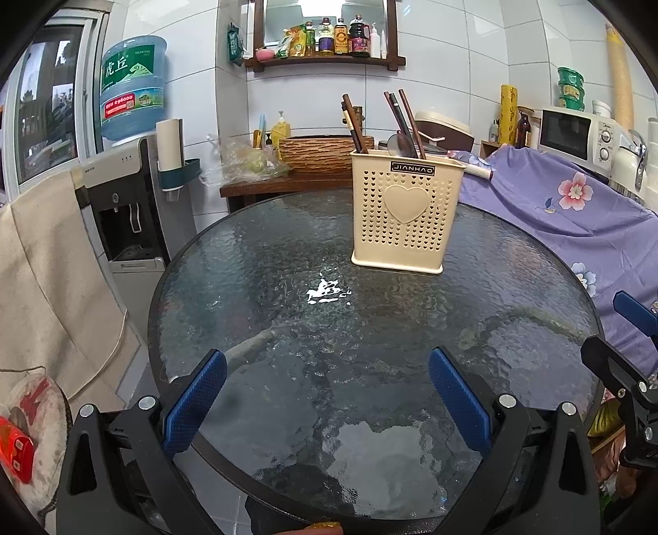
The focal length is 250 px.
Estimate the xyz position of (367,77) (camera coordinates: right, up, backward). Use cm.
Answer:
(19.1, 98.8, -95.3)

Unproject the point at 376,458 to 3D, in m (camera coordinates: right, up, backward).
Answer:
(0.034, -0.130, -0.144)

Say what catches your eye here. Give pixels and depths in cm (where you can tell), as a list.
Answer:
- cream perforated utensil holder (405, 216): 30.0 cm
- beige cloth (45, 263)
- purple flowered cloth (555, 201)
- water dispenser (128, 205)
- basket (321, 152): 79.9 cm
- round glass table (267, 312)

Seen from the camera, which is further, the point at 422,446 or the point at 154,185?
the point at 154,185

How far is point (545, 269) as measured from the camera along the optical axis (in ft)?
1.13

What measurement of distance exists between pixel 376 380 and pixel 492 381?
115mm

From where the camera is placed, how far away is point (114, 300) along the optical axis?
2.496 ft

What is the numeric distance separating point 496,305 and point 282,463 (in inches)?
11.84

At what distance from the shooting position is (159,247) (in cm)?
71.5

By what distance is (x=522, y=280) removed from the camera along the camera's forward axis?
320 millimetres

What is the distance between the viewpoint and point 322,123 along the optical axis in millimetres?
1095

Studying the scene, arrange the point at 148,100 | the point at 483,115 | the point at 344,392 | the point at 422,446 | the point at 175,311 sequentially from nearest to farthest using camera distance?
1. the point at 422,446
2. the point at 344,392
3. the point at 175,311
4. the point at 148,100
5. the point at 483,115

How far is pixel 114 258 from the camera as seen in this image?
716 millimetres

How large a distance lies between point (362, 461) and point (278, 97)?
136.5 centimetres

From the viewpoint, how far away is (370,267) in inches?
13.96

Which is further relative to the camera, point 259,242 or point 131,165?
point 131,165

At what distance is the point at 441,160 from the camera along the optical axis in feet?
0.98

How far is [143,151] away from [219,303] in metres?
0.64
